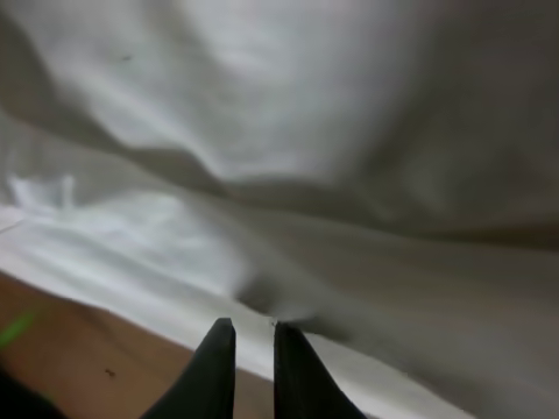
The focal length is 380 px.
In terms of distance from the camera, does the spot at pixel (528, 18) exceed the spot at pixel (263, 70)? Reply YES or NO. NO.
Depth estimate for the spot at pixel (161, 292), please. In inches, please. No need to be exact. 5
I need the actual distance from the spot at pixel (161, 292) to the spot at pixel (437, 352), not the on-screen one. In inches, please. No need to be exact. 4
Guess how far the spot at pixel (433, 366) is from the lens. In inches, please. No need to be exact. 4
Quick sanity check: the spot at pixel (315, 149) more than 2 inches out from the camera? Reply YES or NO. YES.
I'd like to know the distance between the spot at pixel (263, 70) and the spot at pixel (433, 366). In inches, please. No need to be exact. 4
